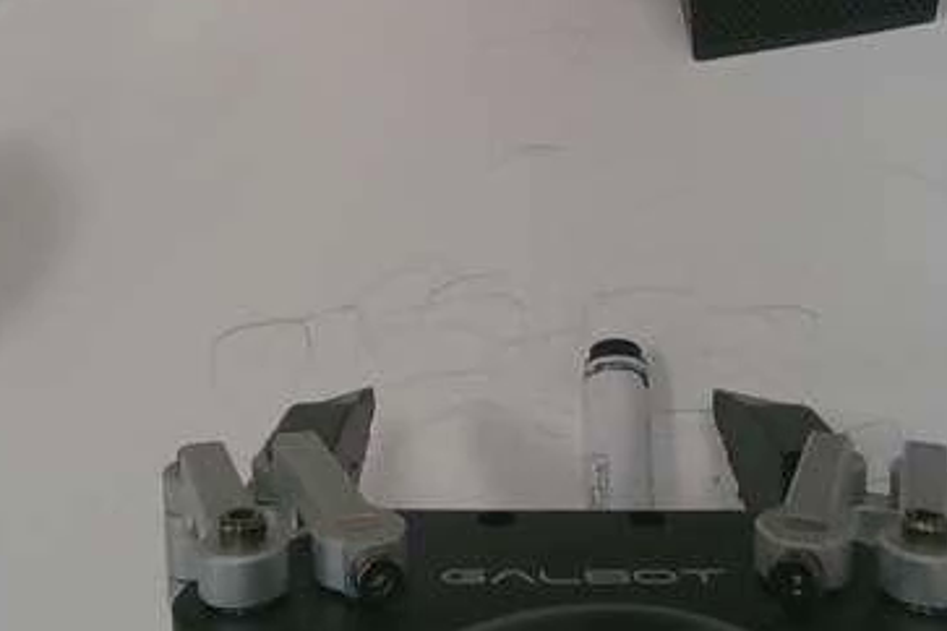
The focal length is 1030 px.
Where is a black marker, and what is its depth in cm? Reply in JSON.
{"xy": [614, 428], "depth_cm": 23.6}
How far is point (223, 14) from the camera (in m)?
0.368
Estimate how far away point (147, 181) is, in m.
0.327
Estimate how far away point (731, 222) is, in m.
0.273
